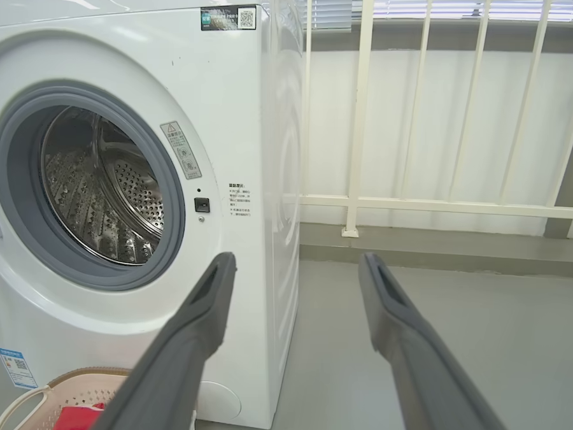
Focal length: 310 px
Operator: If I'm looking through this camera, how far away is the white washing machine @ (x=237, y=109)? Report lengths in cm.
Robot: Around 40.5 cm
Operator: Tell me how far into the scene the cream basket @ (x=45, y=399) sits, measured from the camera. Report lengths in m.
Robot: Around 0.526 m
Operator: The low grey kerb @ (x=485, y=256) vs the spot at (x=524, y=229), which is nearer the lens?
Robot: The low grey kerb @ (x=485, y=256)
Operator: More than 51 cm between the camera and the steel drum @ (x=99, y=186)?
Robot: Yep
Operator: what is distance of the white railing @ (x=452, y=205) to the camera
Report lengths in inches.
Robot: Around 51.7 in
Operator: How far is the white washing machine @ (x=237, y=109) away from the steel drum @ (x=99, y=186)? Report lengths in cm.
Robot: Around 64.1 cm
